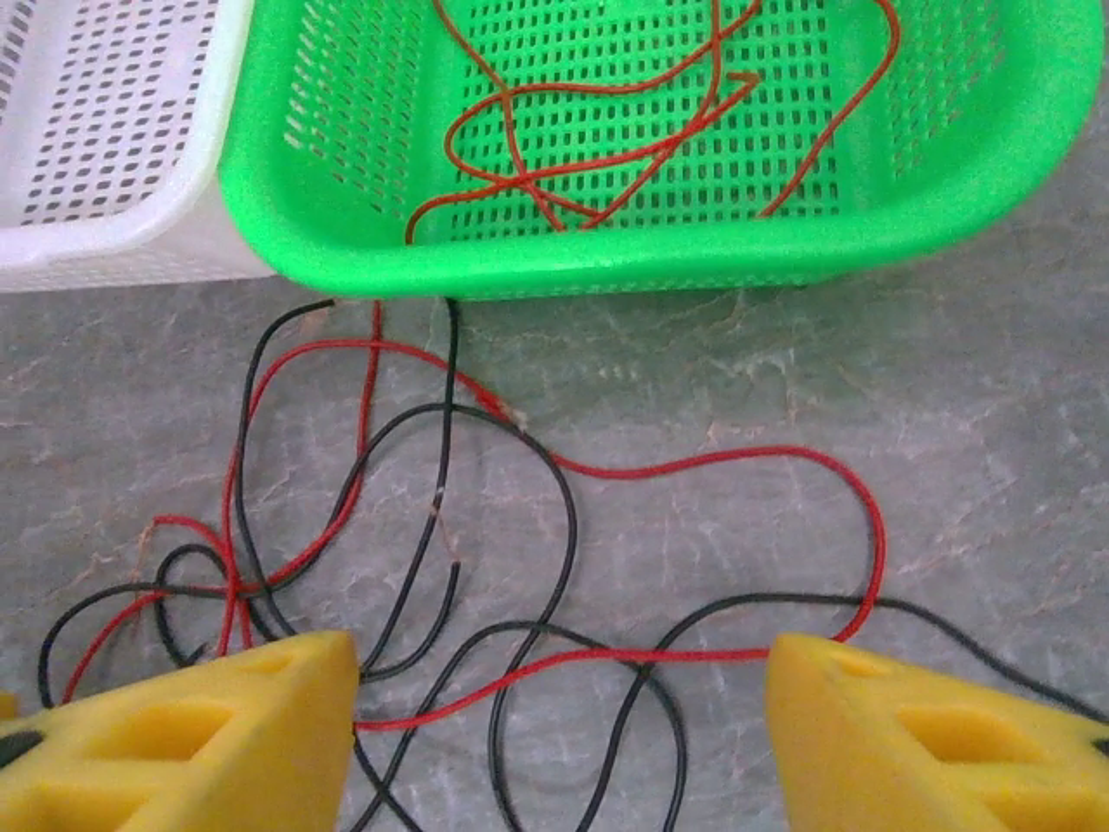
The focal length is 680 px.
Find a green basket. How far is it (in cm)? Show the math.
Pixel: (693, 260)
Edge pixels: (224, 149), (1066, 149)
Size in pixels = 1066 - 224 = 842 px
True size ≈ 24.8 cm
Distance from the camera = focal length × true size / size in pixels = 680 × 24.8 / 842 = 20.0 cm
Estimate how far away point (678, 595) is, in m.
0.254
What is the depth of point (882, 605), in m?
0.237
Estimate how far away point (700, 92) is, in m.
0.298
